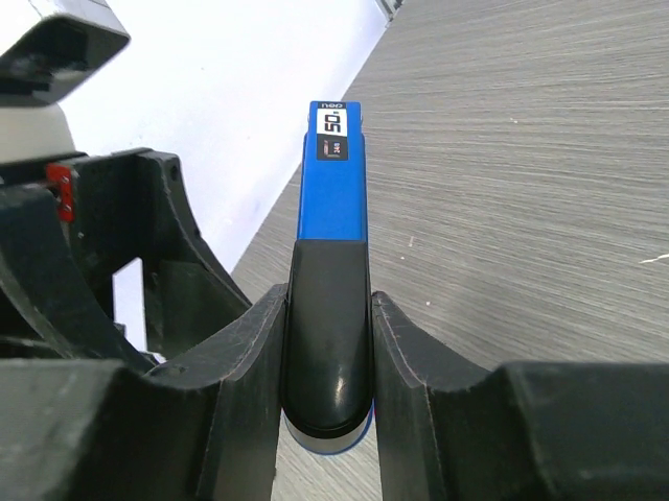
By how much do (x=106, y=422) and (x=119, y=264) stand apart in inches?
6.11

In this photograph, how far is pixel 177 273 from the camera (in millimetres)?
189

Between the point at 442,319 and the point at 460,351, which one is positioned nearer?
the point at 460,351

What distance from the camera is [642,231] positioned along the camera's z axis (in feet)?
0.86

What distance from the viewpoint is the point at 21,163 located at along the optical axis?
132 mm

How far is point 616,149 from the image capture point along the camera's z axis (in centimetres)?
30.0

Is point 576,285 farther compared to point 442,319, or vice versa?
point 442,319

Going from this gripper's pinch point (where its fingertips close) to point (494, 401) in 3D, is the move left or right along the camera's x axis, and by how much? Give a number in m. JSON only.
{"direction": "right", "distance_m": 0.019}

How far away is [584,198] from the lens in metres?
0.30

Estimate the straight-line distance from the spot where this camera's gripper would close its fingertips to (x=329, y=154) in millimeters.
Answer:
59

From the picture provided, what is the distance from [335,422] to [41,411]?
0.291 ft

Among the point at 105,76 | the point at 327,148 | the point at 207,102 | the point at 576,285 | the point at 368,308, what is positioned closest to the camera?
the point at 368,308

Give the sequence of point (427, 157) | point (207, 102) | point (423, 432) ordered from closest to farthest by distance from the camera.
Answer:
point (423, 432) → point (427, 157) → point (207, 102)

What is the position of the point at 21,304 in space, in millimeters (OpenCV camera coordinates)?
(-78, 13, 100)

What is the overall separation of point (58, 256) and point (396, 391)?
9.7 centimetres

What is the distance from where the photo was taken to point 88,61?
0.14 metres

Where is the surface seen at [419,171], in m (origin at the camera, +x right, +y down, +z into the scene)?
(0.085, -0.080, 0.417)

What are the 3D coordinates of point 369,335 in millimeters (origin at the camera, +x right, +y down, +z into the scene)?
(10, 26, 126)

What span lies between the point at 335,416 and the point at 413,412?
0.161 ft

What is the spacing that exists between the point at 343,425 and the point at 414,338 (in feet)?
0.11

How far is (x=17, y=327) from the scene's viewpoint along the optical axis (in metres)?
0.12

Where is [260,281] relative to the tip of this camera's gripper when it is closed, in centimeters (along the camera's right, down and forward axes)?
(-8.8, 2.0, 34.6)

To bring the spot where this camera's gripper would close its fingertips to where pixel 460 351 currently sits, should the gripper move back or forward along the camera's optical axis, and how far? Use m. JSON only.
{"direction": "forward", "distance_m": 0.151}

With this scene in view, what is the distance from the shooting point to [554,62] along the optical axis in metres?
0.38

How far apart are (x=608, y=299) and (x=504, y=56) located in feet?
0.93

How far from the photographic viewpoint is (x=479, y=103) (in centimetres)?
41.1

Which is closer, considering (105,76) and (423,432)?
(423,432)
